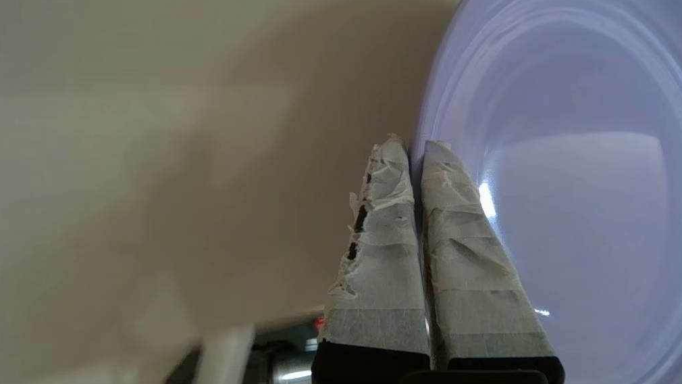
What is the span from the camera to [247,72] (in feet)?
0.599

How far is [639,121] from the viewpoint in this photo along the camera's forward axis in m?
0.184

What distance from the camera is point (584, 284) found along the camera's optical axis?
0.582 ft

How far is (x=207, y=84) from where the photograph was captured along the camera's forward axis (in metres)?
0.177

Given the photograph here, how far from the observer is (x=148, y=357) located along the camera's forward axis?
0.177 m

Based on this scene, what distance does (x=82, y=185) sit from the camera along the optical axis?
165 millimetres

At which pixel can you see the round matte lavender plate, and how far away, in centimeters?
(618, 203), 18.2 centimeters

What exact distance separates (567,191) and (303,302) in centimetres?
12.3

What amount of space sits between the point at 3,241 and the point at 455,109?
16.3 centimetres

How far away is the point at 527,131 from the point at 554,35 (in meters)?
0.040

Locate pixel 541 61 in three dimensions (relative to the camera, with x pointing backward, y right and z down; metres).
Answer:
(-0.169, 0.081, -0.052)

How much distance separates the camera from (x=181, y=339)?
18.1 centimetres

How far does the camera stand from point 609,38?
6.90 inches

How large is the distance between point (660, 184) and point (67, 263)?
0.246 meters

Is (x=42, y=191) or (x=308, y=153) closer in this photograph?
(x=42, y=191)

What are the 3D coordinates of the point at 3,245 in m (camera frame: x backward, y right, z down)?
(-0.159, -0.114, 0.018)
